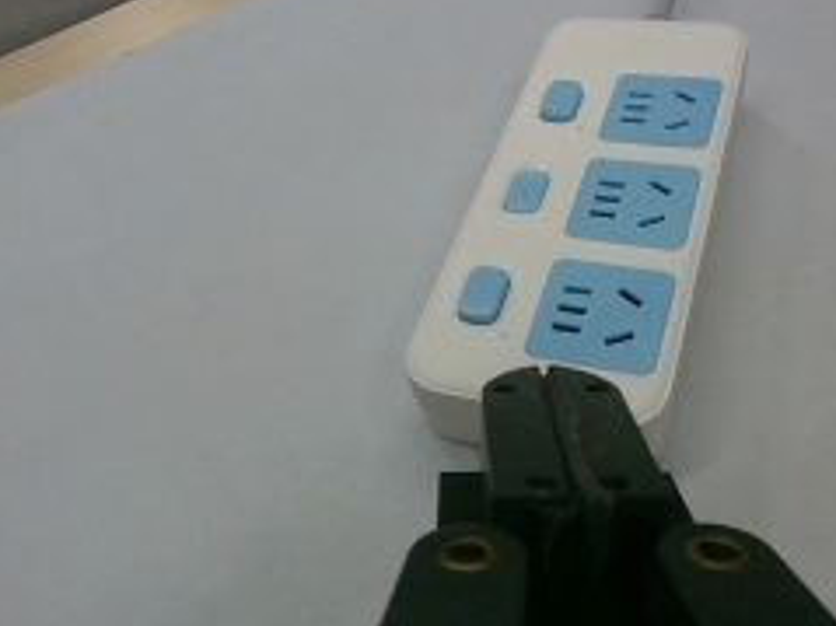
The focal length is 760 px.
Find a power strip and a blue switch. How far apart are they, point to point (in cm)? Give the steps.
Power strip: pixel (568, 278), depth ≈ 21.0 cm
Blue switch: pixel (484, 292), depth ≈ 21.0 cm
Difference across the image ≈ 2.4 cm
Depth difference = 21.0 − 21.0 = 0.0 cm
Straight-line distance = √(difference across the image² + depth difference²) = √(2.4² + 0.0²) = 2.4 cm
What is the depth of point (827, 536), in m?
0.190
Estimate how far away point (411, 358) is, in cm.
20.6
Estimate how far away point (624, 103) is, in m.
0.248
